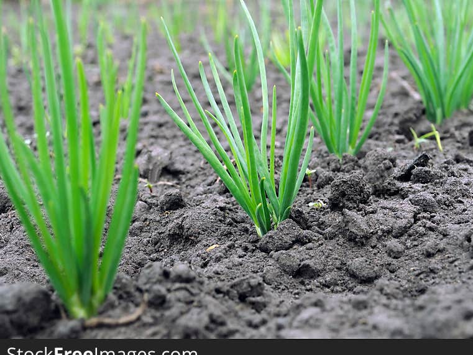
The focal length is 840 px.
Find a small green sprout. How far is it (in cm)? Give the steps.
Position in the image: (426, 137)
Endpoints: (412, 135), (440, 138)
Span in pixels = sqrt((440 - 412)^2 + (138 - 135)^2) = 28 px
Real span ≈ 4.0 cm
Distance from the camera = focal length * real span / span in pixels = 840 * 4.0 / 28 = 120.0 cm
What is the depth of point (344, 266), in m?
0.941
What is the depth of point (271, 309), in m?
0.880
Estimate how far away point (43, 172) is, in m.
0.803
